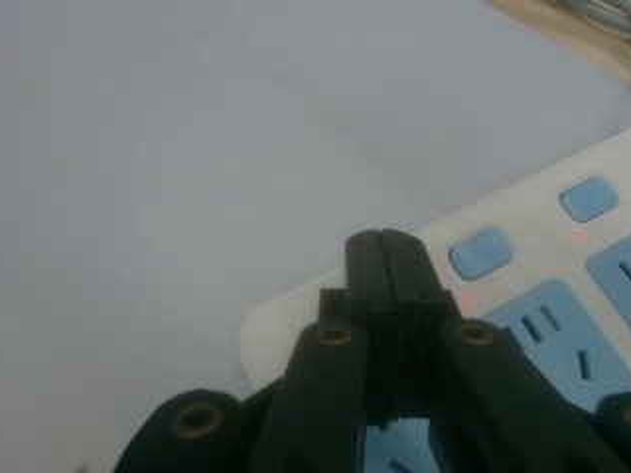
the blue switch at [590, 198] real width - 0.01 metres.
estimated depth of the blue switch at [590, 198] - 0.14 metres.
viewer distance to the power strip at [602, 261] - 0.13 metres.
